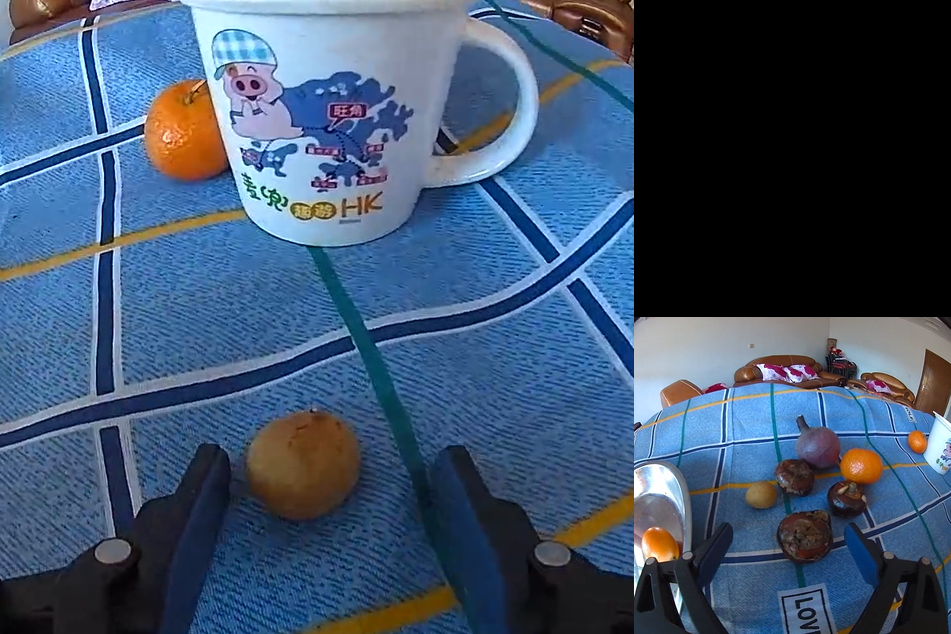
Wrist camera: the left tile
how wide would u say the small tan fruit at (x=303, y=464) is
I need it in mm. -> I'd say 27 millimeters.
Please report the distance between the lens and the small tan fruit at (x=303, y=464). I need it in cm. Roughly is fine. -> It's roughly 11 centimeters from the lens.
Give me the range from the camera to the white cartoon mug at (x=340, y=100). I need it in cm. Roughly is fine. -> Maybe 13 centimeters.
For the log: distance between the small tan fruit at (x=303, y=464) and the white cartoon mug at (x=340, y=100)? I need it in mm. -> It's about 99 millimeters.
